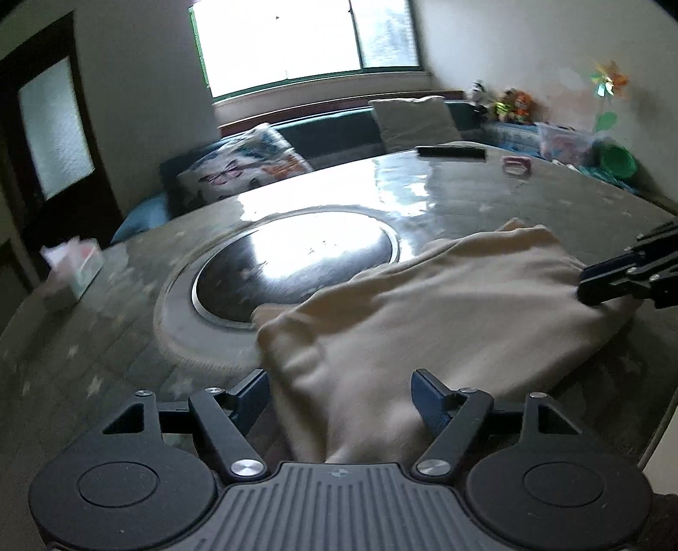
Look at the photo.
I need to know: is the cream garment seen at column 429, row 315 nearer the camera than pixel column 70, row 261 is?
yes
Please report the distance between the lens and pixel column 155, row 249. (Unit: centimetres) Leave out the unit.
46.4
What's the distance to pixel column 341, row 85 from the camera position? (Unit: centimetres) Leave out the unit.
243.1
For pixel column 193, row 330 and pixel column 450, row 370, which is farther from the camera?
pixel column 193, row 330
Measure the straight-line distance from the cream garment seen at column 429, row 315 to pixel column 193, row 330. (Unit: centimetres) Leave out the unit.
20.5
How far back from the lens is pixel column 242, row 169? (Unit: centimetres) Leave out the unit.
151.6
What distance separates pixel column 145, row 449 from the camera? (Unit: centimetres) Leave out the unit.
5.6
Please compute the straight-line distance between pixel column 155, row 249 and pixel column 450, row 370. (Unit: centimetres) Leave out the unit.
48.2
